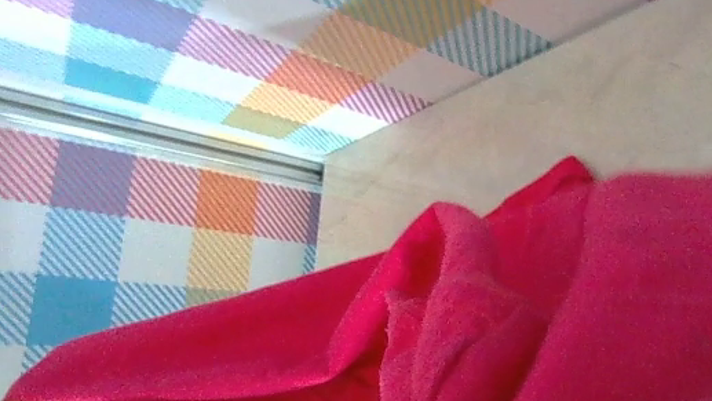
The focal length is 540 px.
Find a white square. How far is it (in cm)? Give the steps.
Location: (156, 250)
Edge pixels: (151, 282), (160, 224)
Span in the image = sqrt((160 - 151)^2 + (282 - 224)^2) = 59 px
Actual span ≈ 8.2 cm
Distance = focal length * actual span / span in the image = 540 * 8.2 / 59 = 75.1 cm
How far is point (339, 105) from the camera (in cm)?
63.5
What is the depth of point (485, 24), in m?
0.444
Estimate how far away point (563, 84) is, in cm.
44.7
